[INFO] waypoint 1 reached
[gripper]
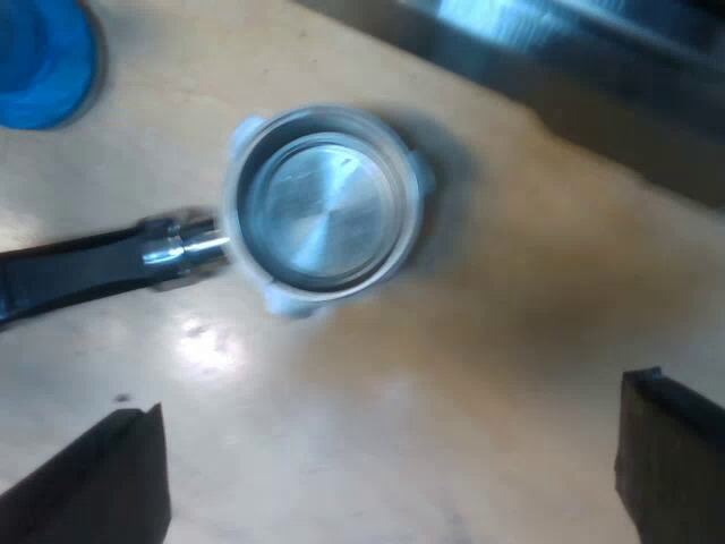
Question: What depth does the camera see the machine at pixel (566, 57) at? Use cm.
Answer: Roughly 20.2cm.

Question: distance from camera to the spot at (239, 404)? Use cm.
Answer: The spot at (239, 404) sits about 25.3cm away.

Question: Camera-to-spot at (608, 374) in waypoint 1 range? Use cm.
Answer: 24.3cm from the camera.

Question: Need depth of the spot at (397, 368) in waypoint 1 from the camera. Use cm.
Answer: 24.8cm from the camera.

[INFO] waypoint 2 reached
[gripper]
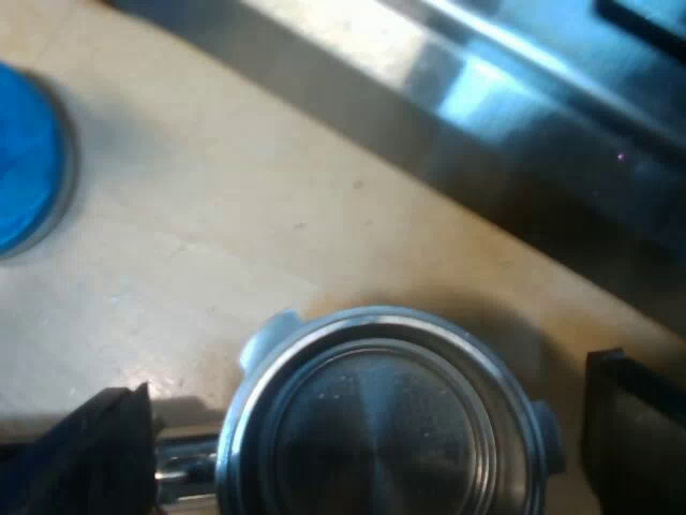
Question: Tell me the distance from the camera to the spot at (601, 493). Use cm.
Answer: About 10.2cm from the camera.

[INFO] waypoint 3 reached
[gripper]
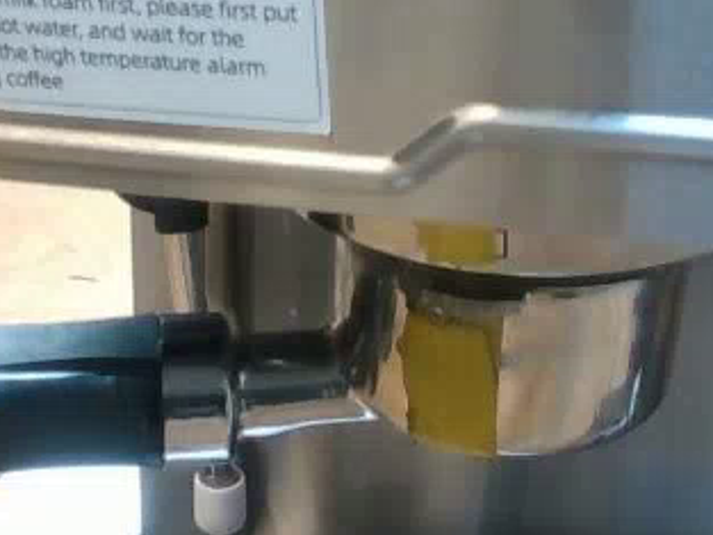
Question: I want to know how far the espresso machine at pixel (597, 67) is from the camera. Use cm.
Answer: About 15.7cm from the camera.

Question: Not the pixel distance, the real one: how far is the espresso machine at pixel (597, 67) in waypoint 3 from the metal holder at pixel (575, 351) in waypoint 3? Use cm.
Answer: Somewhere around 6.4cm.

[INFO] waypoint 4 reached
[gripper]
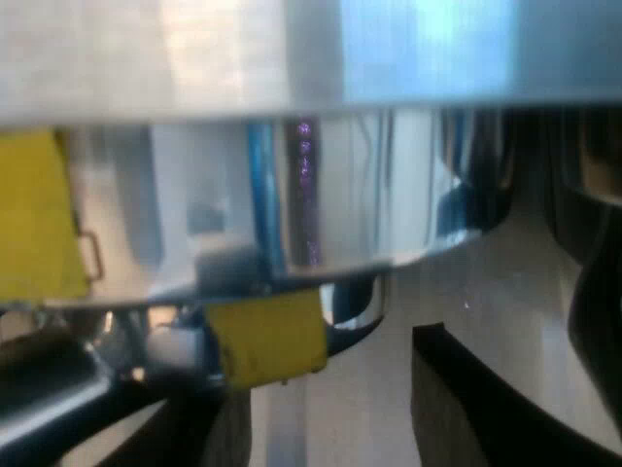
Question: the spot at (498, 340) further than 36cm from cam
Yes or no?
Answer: no

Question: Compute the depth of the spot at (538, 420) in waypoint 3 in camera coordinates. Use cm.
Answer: 21.7cm from the camera.

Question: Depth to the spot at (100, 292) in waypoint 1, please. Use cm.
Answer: 23.6cm from the camera.

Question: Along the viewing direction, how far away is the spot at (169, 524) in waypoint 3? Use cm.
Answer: The depth is 36.5cm.

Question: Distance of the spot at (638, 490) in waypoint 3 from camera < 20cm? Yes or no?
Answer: no

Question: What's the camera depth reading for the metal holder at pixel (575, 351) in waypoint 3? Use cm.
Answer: Looks like 21.1cm.

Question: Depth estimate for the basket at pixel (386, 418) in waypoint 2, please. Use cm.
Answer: Approximately 13.8cm.

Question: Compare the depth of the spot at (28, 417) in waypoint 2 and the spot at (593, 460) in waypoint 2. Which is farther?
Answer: It would be the spot at (28, 417) in waypoint 2.

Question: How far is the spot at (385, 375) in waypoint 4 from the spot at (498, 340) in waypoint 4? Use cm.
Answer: About 3.3cm.

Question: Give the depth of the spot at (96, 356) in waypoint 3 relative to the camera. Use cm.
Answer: Looks like 22.4cm.

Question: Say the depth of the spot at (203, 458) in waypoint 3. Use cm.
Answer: 23.0cm from the camera.

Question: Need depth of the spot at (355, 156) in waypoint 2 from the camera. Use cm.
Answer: It's roughly 16.6cm from the lens.

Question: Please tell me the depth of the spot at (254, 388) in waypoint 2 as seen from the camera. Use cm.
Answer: I'd say 12.2cm.

